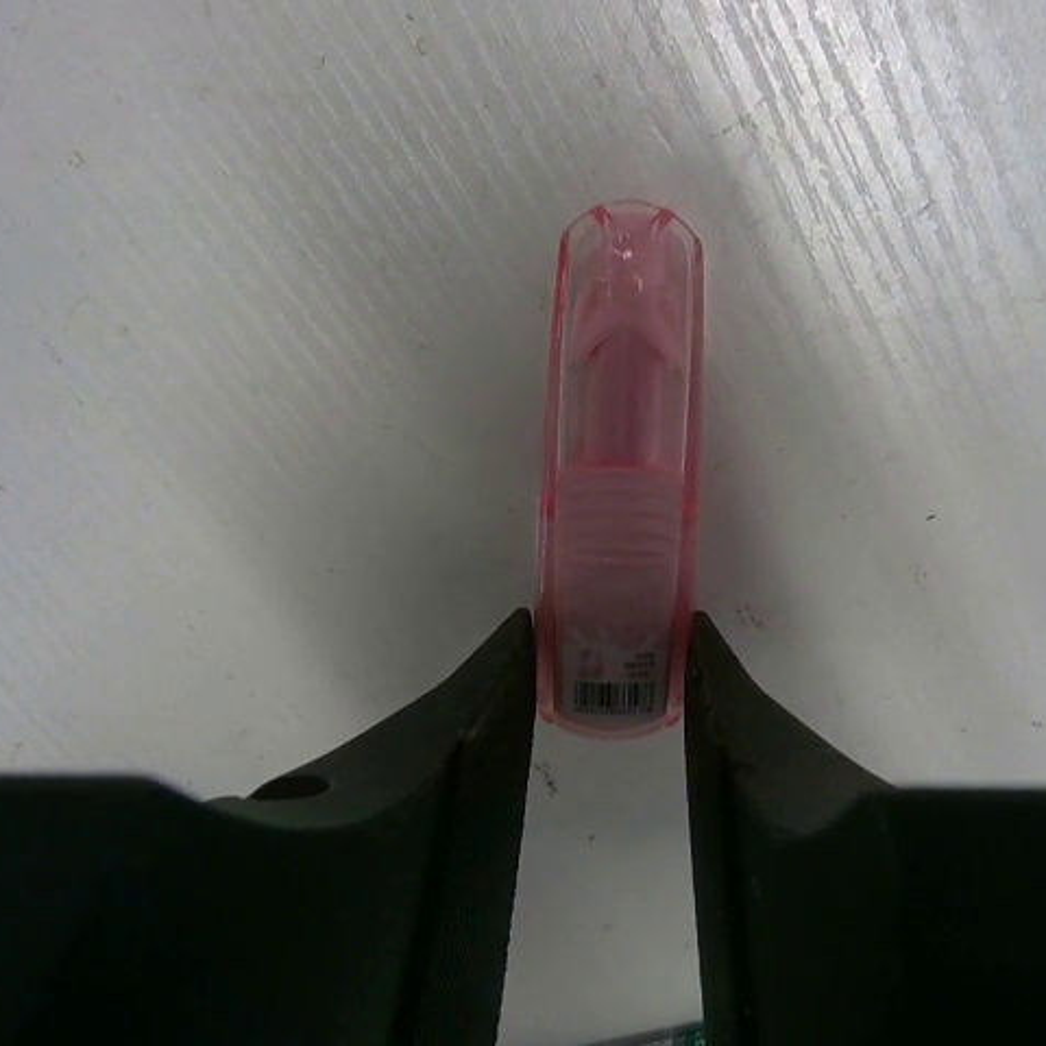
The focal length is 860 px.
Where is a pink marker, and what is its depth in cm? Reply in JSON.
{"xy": [619, 480], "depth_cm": 12.9}
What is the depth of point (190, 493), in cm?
14.4
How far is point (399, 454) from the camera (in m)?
0.139
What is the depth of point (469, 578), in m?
0.148
